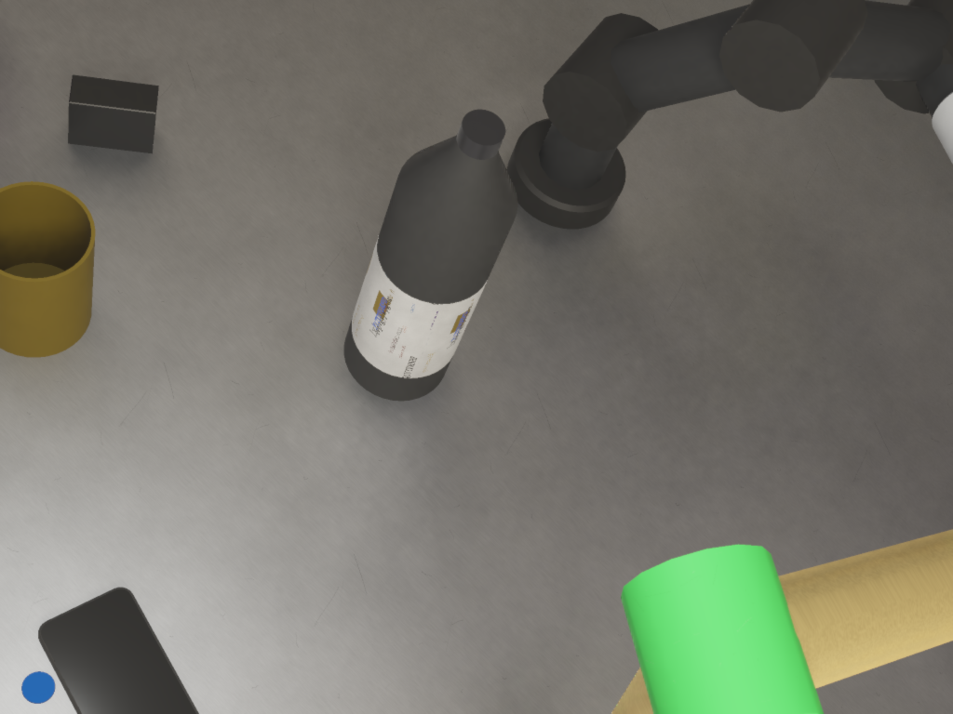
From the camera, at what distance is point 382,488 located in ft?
4.062

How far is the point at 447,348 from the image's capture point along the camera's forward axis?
1.223m

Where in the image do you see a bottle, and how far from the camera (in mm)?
(432, 260), 1102 mm

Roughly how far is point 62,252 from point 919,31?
705 mm

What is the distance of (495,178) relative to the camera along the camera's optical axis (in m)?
1.066

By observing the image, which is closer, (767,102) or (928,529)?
(767,102)

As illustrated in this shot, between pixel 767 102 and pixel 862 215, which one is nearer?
pixel 767 102

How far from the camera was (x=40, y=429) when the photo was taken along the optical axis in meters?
1.195

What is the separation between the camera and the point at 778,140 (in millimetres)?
1519

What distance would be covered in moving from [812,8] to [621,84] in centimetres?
18.5

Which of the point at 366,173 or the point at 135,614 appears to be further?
the point at 366,173

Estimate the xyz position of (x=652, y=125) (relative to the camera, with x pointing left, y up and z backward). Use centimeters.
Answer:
(-16.8, 22.0, -149.1)

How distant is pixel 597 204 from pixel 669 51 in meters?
0.201

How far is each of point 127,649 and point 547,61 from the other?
699mm

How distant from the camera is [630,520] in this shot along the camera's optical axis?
4.188 feet

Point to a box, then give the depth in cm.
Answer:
[112,113], 129.3 cm

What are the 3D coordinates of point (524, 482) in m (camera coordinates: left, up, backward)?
(-0.039, -0.102, -1.270)

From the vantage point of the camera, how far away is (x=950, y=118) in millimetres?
1273

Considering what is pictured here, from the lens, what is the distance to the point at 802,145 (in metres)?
1.524
